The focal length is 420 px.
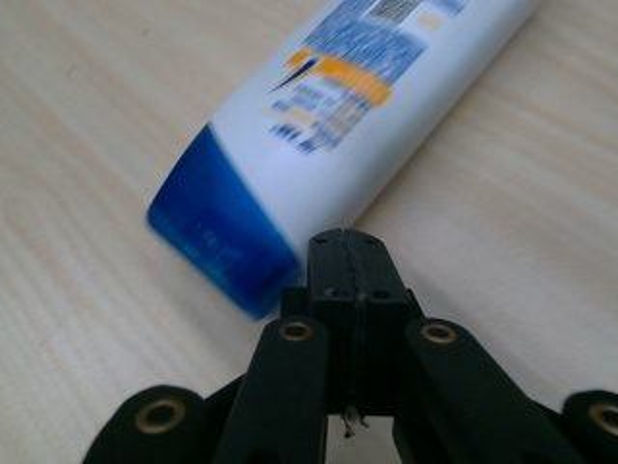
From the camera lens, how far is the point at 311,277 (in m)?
0.084

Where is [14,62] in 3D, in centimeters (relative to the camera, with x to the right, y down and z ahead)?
(-13.1, -7.5, 18.2)

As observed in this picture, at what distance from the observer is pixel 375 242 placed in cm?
9.8

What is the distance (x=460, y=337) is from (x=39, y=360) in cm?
12.7

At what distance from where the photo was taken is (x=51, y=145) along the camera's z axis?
0.162 metres

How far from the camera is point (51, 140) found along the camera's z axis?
163 mm

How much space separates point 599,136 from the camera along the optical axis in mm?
145

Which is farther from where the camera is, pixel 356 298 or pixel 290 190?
pixel 290 190

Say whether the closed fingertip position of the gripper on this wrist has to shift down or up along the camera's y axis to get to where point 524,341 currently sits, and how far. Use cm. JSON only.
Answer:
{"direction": "down", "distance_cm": 2.3}

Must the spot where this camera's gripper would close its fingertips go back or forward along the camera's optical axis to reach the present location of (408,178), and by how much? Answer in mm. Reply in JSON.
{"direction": "forward", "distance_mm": 31}

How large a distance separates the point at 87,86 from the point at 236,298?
120mm

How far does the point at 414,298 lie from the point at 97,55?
0.173 meters

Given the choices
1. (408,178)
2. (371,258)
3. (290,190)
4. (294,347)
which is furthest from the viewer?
(408,178)

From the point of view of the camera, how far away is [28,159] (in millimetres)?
160

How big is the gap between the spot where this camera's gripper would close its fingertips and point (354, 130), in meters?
0.040

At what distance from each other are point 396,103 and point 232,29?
0.092 metres

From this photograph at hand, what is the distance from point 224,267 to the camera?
11.7 centimetres

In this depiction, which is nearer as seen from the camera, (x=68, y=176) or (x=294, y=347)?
(x=294, y=347)

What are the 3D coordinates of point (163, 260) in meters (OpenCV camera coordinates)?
(-0.049, 0.009, 0.139)

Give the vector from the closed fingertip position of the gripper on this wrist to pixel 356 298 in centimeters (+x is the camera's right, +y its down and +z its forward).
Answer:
(0.2, 0.4, -3.5)

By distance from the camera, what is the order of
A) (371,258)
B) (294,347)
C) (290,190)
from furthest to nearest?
(290,190), (371,258), (294,347)

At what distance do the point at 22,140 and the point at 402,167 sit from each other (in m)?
0.149

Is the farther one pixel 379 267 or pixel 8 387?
pixel 8 387

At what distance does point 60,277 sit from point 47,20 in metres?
0.130

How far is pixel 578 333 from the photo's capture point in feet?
0.396

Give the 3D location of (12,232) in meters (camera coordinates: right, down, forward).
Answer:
(-0.107, 0.000, 0.148)

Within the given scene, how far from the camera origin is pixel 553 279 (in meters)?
0.127
